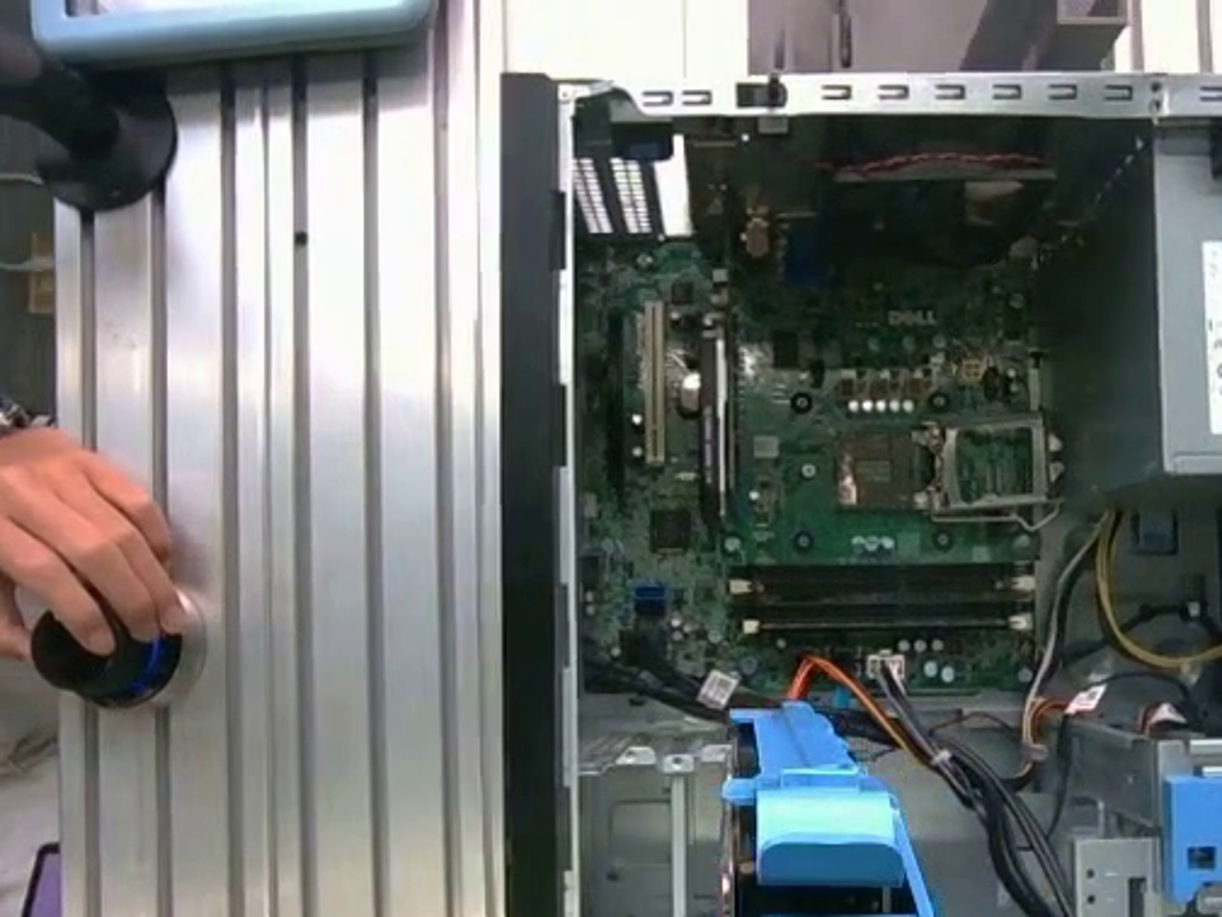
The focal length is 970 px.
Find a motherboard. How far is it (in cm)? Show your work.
Pixel: (818, 459)
Endpoints: (817, 280), (817, 651)
Span in pixels = 651 − 280 = 371 px
Actual span ≈ 20.1 cm
Distance = focal length × actual span / span in pixels = 970 × 20.1 / 371 = 52.6 cm
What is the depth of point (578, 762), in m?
0.373
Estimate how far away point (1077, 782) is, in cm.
45.2
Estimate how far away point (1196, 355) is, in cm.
38.1
